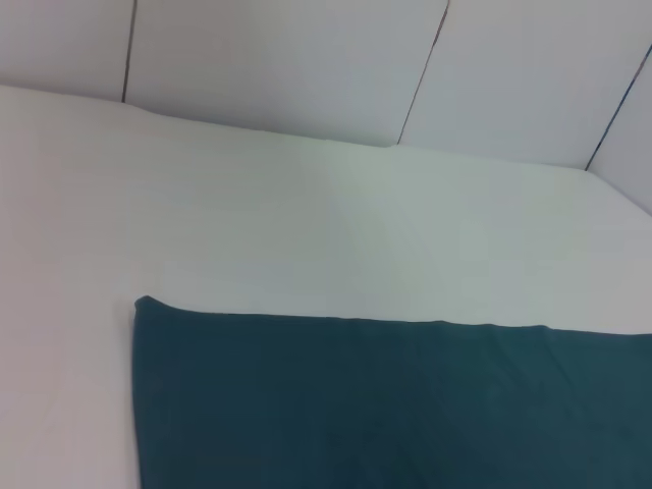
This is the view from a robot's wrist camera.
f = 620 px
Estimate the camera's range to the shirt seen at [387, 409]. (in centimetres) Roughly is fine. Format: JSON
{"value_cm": 45}
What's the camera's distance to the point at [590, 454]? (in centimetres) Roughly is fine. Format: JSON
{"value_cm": 47}
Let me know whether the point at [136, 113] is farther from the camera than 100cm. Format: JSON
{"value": false}
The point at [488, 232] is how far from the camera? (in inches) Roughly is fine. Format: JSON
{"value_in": 30}
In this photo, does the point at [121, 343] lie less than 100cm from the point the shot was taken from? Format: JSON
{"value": true}
